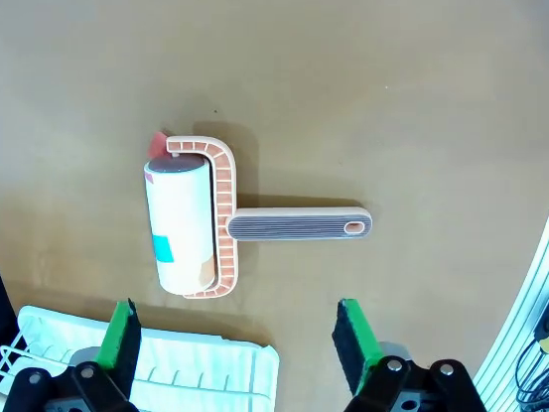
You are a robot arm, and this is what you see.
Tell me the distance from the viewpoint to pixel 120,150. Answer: Looks like 281 millimeters.
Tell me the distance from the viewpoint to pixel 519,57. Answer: Looks like 228 millimeters.
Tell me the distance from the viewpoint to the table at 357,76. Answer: Looks like 249 millimeters.
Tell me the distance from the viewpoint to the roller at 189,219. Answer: Looks like 257 millimeters.
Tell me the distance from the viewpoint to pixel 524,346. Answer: Looks like 482 millimeters.
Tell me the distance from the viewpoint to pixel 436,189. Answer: Looks like 283 millimeters.
